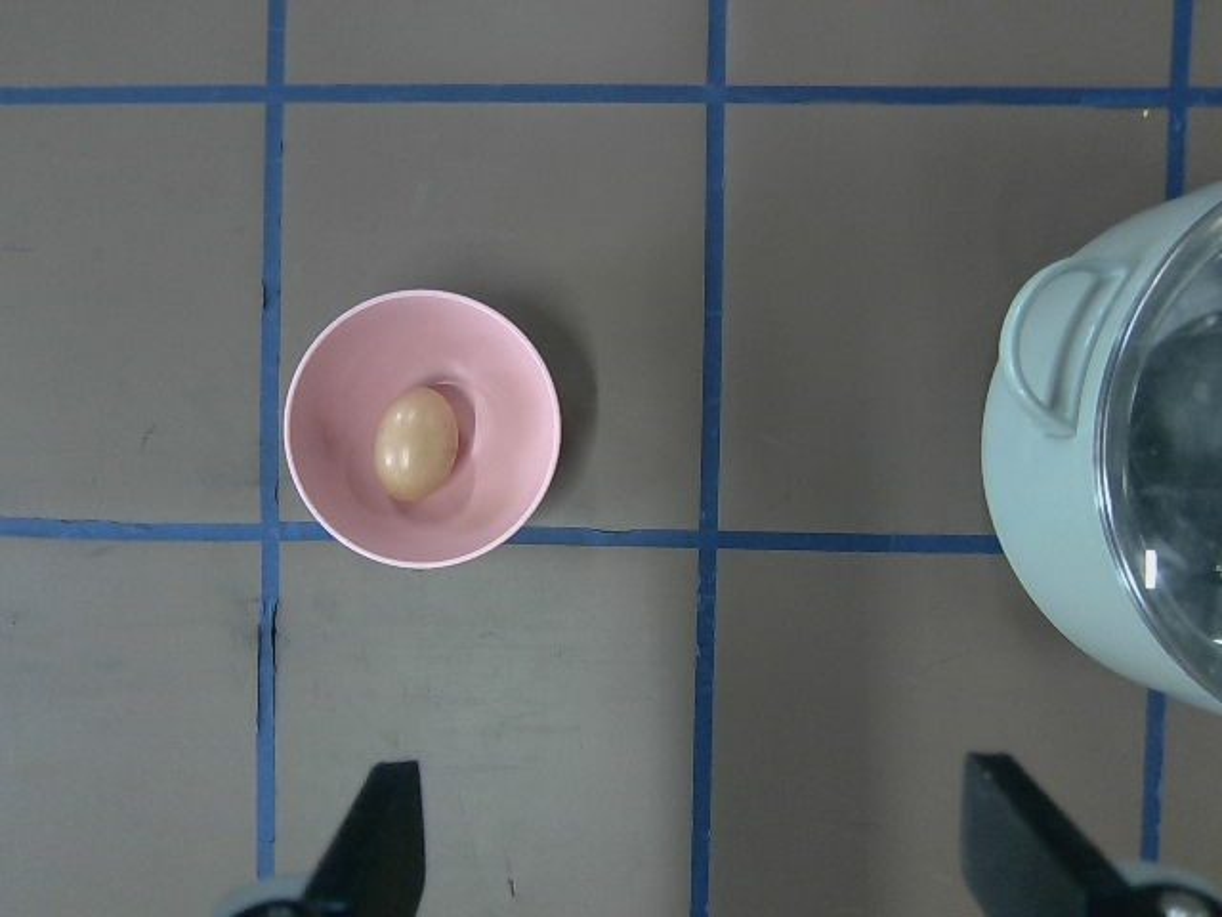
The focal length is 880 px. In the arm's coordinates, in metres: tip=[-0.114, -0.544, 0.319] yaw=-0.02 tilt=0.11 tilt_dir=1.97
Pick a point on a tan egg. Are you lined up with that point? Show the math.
Tan egg: at (417, 430)
Where the gripper would land: (666, 565)
Gap right in the picture: about -0.125 m
Gap up in the picture: about 0.073 m
Picture right, in the arm's axes = (cos(yaw), sin(yaw)) = (cos(-0.02), sin(-0.02)) = (1.000, -0.020)
Picture up, in the arm's axes = (-sin(yaw), cos(yaw)) = (0.020, 1.000)
Move = gap right * picture right + gap up * picture up = -0.125 * (1.000, -0.020) + 0.073 * (0.020, 1.000) = (-0.124, 0.075) m
Target = tip + move = (-0.114, -0.544) + (-0.124, 0.075) = (-0.238, -0.469) m
Length of the move = sqrt((-0.124)^2 + 0.075^2) = 0.145 m
Lined up (within 0.02 m)? 0.145 >= 0.02, so no
